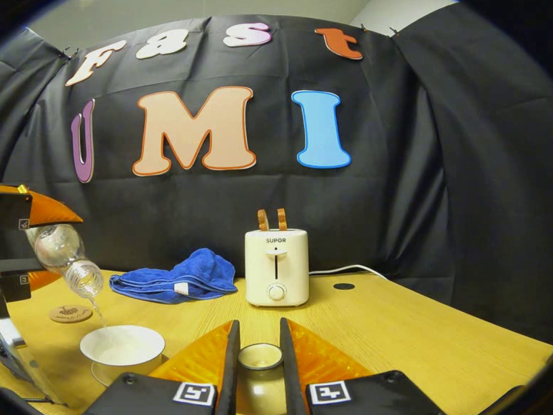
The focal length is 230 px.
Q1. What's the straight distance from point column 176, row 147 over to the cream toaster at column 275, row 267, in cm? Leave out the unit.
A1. 51

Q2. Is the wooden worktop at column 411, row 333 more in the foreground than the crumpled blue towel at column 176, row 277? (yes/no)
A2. yes

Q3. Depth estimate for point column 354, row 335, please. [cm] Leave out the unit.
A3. 29

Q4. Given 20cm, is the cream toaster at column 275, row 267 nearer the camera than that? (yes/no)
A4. no

